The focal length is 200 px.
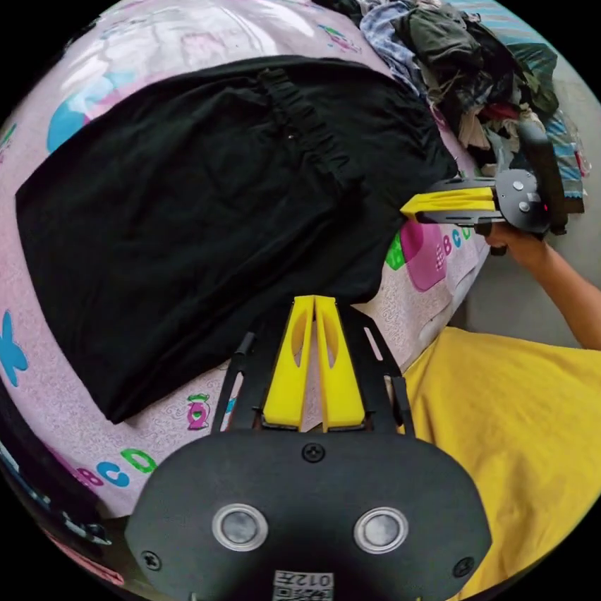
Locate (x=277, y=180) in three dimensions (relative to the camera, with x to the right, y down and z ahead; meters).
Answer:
(-0.028, -0.141, 0.210)

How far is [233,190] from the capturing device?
0.197 metres

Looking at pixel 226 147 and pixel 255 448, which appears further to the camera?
pixel 226 147

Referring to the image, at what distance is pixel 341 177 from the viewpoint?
20.2cm

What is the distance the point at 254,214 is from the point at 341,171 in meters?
0.113

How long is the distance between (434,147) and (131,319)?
665 millimetres

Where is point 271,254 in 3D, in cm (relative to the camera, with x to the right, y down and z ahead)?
(-3.2, -5.1, 21.6)

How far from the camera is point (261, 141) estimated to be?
19.4 centimetres

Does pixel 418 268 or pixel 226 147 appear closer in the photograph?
pixel 226 147

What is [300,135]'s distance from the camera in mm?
196

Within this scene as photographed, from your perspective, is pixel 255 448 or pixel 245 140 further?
pixel 245 140

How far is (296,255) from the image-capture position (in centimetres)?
23.0

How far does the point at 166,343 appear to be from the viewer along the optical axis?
182mm

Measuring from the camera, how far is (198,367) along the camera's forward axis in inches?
8.12

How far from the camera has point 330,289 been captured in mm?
249

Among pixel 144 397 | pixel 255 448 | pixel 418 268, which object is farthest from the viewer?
pixel 418 268

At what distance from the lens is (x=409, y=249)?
13.18 inches

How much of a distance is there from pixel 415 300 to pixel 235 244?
0.340 m

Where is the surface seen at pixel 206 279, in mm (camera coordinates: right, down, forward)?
(-98, -22, 195)

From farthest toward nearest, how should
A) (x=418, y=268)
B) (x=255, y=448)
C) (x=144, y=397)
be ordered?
1. (x=418, y=268)
2. (x=144, y=397)
3. (x=255, y=448)

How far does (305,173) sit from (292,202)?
40 millimetres

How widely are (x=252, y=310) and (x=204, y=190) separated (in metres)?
0.145

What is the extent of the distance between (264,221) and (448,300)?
17.60 inches
